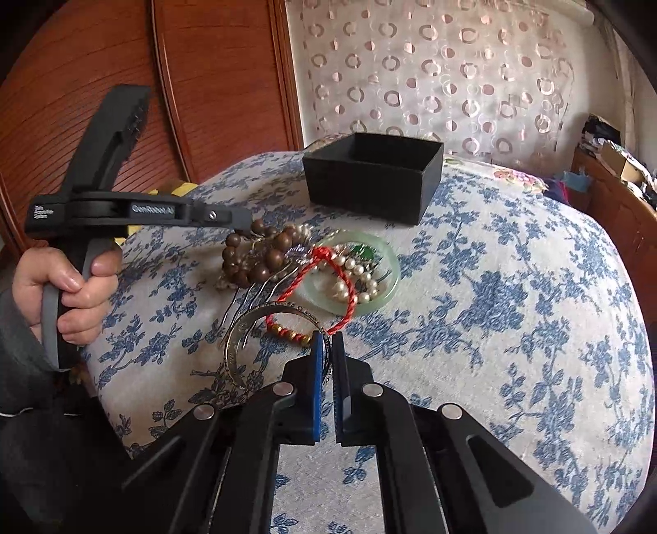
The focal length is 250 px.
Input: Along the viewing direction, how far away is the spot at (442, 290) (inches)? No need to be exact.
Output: Roughly 7 inches.
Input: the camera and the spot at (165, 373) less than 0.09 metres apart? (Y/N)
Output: N
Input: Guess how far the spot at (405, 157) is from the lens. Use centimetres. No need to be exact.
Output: 29 centimetres from the camera.
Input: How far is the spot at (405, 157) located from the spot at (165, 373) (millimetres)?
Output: About 347 millimetres apart.
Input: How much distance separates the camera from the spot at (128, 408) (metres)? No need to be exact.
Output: About 0.12 metres from the camera.
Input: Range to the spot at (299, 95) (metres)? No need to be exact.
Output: Roughly 1.94 metres.
